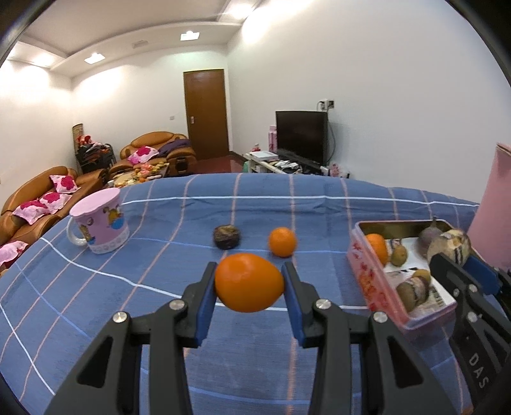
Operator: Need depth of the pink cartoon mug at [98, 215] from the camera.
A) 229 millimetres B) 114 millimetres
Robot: A
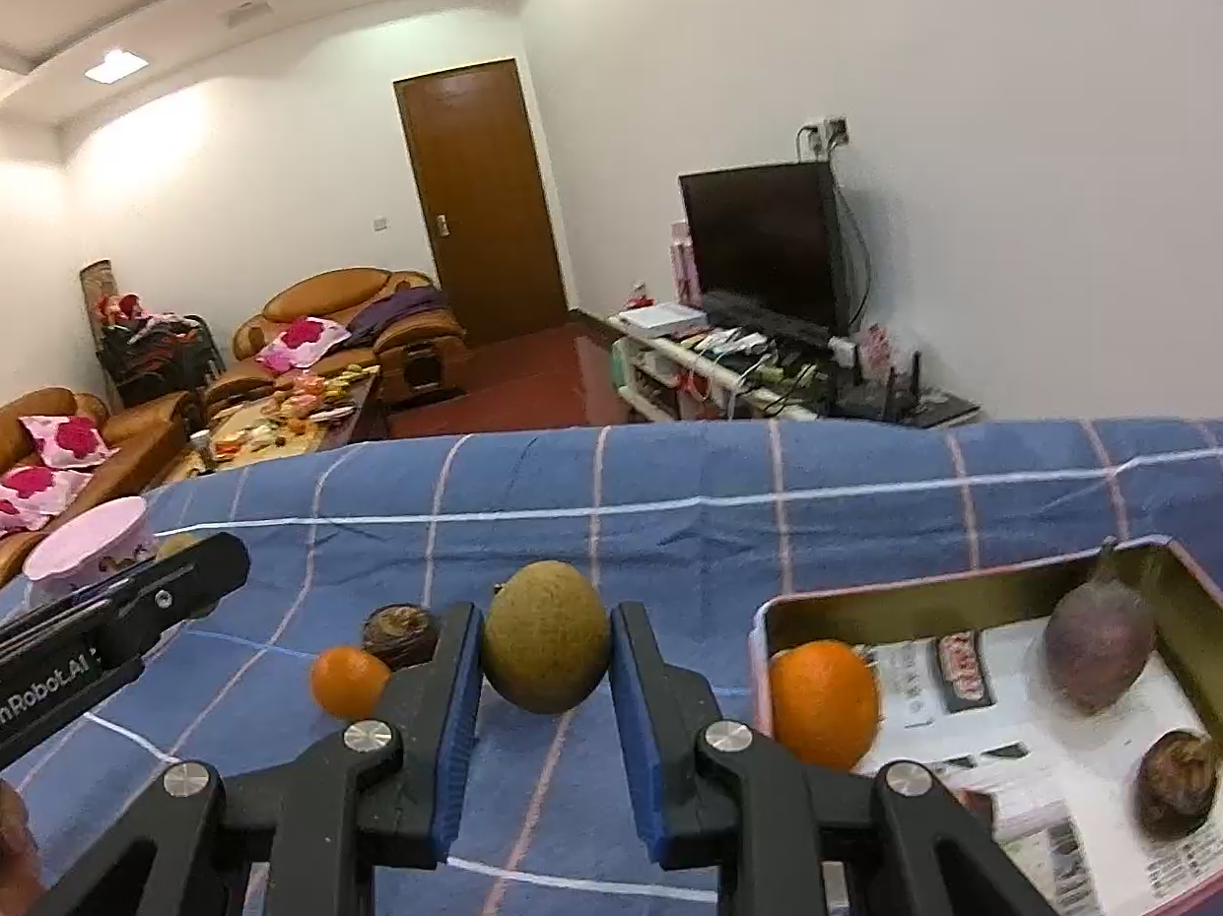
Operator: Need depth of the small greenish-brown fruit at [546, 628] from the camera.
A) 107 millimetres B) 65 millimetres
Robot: A
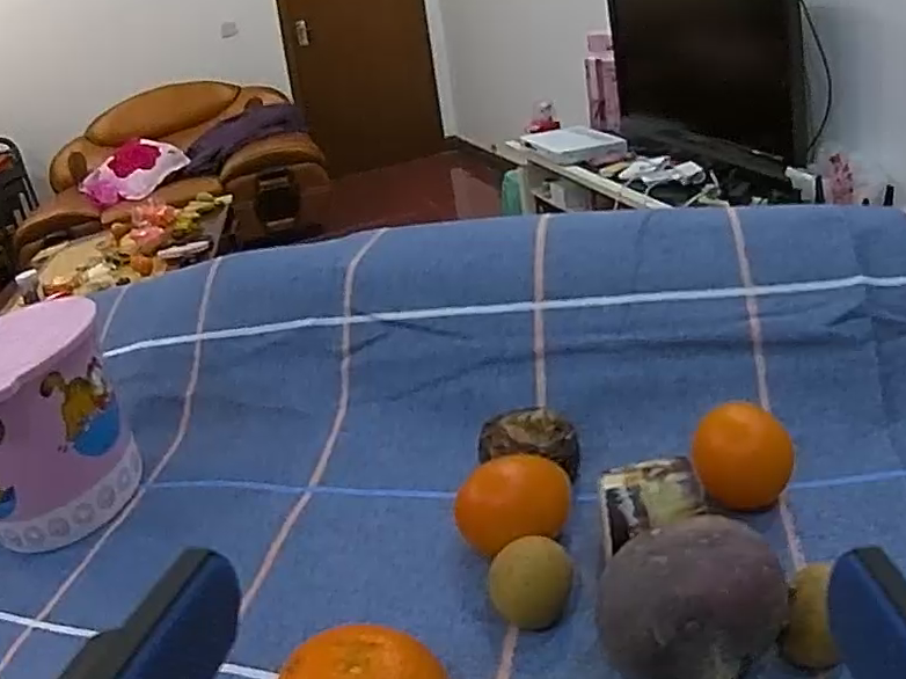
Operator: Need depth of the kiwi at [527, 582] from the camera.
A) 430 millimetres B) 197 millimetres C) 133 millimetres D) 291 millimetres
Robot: B
